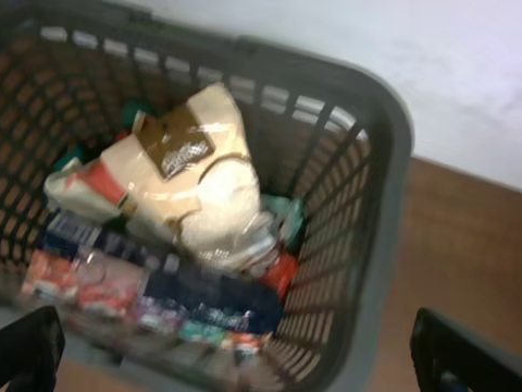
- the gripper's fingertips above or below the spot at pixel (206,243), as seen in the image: below
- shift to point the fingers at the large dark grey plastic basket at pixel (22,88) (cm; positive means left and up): [+25.1, +1.5]
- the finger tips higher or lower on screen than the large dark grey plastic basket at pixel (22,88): lower
